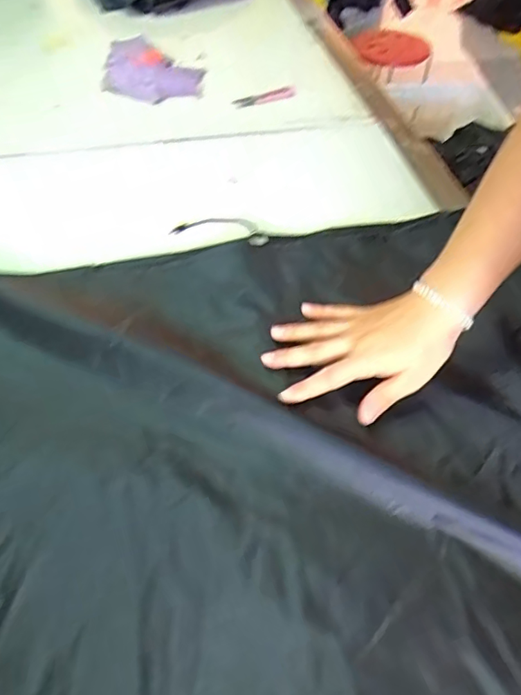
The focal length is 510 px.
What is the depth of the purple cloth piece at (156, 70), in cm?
85.4
